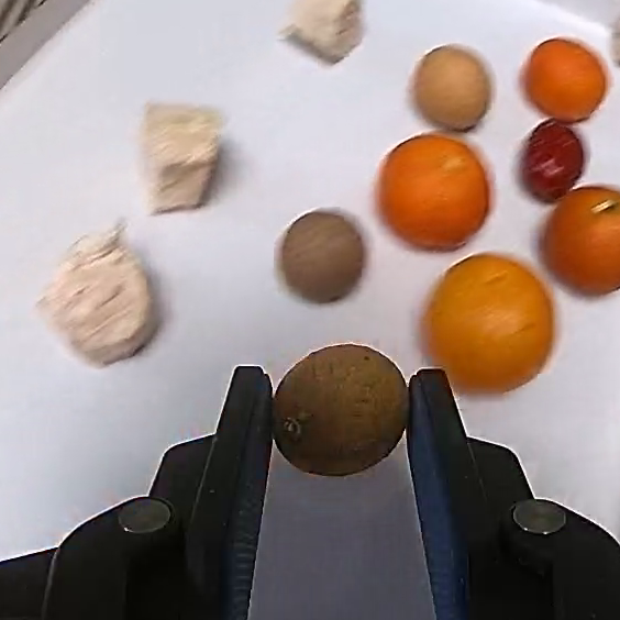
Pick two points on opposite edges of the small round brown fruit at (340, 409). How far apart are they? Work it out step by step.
True size: about 2.3 cm
Edge pixels: (340, 345), (340, 475)
Size in the image = 475 - 345 = 130 px
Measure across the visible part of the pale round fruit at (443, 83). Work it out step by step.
True size: about 2.6 cm
Edge pixels: (415, 69), (488, 105)
Size in the image = sqrt((488 - 415)^2 + (105 - 69)^2) = 81 px
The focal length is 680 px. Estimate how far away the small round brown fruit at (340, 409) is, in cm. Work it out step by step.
Depth = focal length * true size / size in the image = 680 * 2.3 / 130 = 12.0 cm
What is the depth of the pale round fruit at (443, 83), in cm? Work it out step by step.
Depth = focal length * true size / size in the image = 680 * 2.6 / 81 = 21.8 cm
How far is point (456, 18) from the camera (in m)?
0.26
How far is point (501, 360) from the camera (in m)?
0.15
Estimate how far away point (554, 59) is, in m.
0.22
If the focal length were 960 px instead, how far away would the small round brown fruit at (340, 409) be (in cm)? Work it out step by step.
Depth = focal length * true size / size in the image = 960 * 2.3 / 130 = 17.0 cm
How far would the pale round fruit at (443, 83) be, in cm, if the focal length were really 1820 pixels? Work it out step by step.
Depth = focal length * true size / size in the image = 1820 * 2.6 / 81 = 58.4 cm
